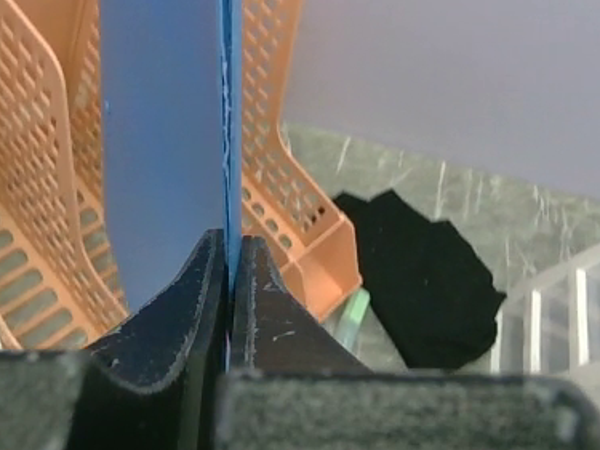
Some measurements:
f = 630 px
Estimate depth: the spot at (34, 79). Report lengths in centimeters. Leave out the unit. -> 40.8
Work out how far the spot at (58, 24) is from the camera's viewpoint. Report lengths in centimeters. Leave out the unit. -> 47.6
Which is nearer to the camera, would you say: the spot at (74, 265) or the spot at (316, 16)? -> spot at (74, 265)
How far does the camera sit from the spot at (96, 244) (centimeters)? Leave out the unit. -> 61.7
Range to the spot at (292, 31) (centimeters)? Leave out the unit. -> 55.6
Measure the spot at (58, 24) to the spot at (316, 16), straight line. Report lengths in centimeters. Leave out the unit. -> 27.9
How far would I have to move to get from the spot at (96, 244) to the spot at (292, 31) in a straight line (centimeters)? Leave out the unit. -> 28.2
